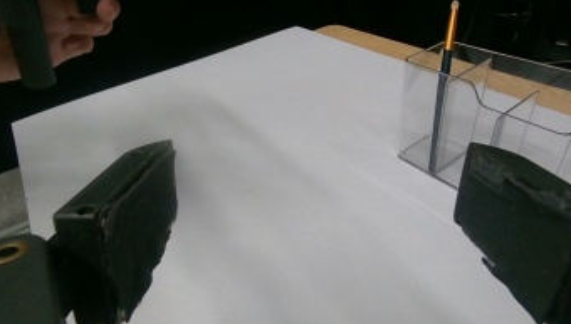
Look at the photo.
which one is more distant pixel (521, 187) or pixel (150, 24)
pixel (150, 24)
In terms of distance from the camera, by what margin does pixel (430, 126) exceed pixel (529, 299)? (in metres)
about 0.241 m
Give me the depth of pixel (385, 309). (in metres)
about 0.242 m
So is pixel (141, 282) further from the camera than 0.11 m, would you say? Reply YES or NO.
NO
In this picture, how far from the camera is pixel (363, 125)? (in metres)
about 0.413 m
